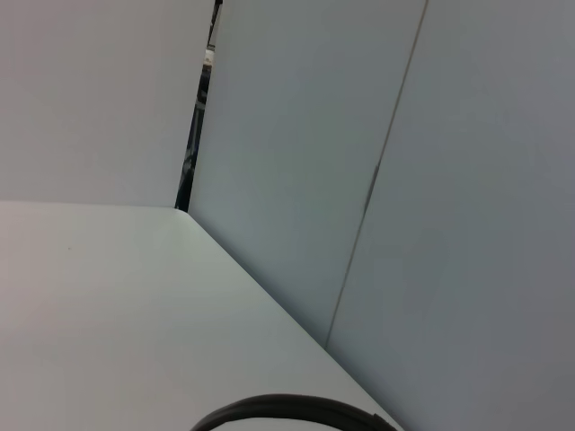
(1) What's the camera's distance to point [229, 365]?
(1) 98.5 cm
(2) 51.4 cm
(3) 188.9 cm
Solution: (2) 51.4 cm
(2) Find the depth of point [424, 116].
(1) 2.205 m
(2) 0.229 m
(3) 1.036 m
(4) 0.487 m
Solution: (4) 0.487 m
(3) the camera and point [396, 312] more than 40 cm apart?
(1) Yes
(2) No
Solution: (1) Yes
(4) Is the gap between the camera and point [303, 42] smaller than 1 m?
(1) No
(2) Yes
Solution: (2) Yes
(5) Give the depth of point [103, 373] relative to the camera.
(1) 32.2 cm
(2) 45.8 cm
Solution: (2) 45.8 cm
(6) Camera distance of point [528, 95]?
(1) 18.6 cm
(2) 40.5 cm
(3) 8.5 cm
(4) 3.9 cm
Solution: (2) 40.5 cm
